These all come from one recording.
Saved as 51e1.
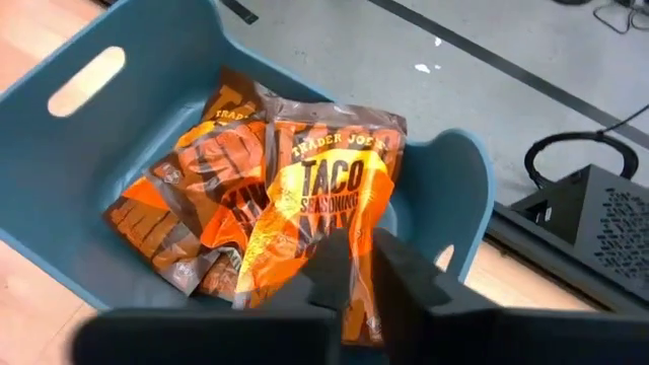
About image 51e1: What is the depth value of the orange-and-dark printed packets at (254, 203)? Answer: 175 mm
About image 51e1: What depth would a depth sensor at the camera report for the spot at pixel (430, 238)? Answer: 169 mm
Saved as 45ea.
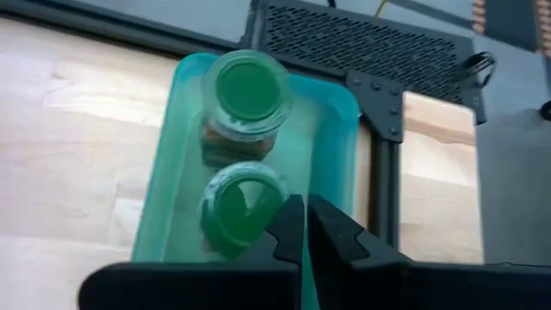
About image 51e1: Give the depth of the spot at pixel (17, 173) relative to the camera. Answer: 145 mm
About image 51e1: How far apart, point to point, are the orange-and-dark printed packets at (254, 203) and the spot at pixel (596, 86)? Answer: 1791 mm
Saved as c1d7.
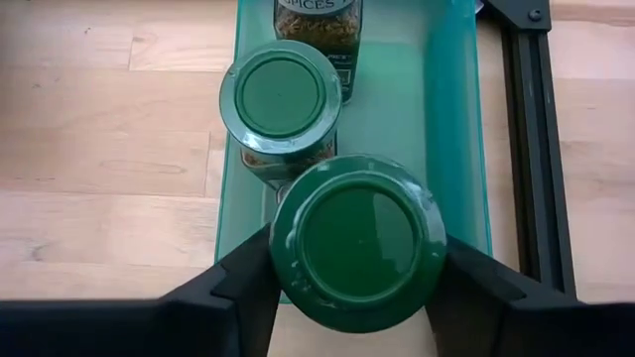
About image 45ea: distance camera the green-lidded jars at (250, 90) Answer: 136 mm
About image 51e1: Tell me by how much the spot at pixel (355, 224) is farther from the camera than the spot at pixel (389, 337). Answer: 65 mm
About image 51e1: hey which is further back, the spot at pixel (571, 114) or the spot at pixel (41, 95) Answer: the spot at pixel (571, 114)
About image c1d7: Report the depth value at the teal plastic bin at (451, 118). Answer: 193 mm
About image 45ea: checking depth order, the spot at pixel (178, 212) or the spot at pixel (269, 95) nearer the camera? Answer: the spot at pixel (269, 95)
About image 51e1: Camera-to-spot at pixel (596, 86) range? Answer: 1413 mm
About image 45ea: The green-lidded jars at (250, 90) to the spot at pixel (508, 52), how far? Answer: 2158 mm
